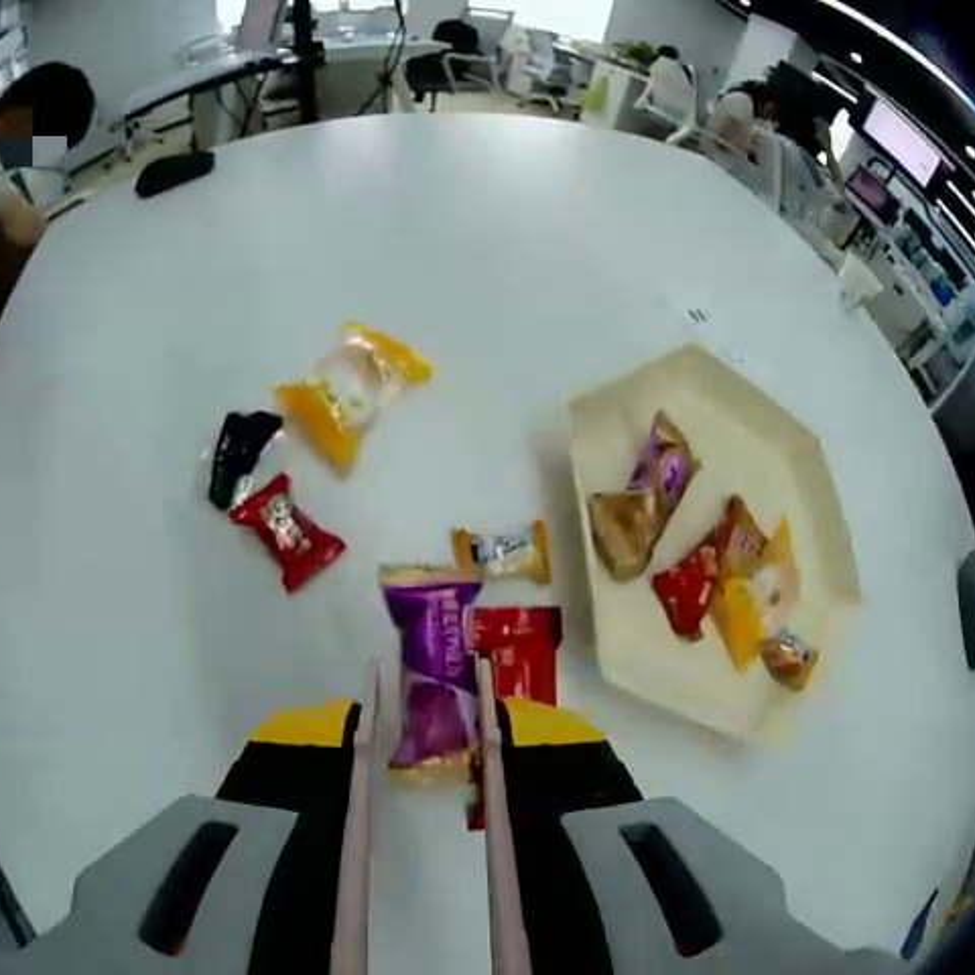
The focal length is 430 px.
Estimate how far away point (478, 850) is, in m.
0.132
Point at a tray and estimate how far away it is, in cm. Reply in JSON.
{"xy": [758, 456], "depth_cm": 21.2}
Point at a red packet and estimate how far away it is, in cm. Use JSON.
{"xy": [303, 549], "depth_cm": 16.9}
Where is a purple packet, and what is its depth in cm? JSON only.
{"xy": [429, 598], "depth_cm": 15.8}
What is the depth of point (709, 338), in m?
0.259
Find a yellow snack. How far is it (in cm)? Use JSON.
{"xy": [334, 407], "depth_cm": 18.4}
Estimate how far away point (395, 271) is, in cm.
25.2
